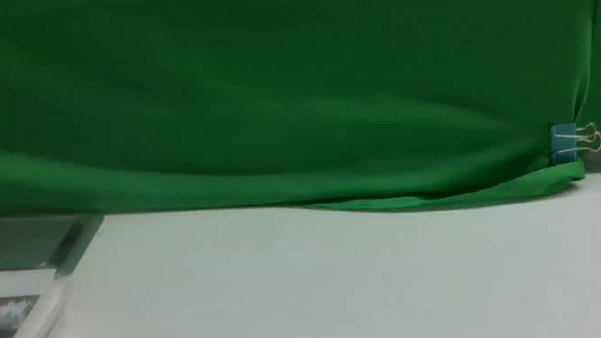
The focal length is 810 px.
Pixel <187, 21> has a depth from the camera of 61.4 cm.
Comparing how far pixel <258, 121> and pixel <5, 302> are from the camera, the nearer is pixel <5, 302>.
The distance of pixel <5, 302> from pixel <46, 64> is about 23.6 cm.
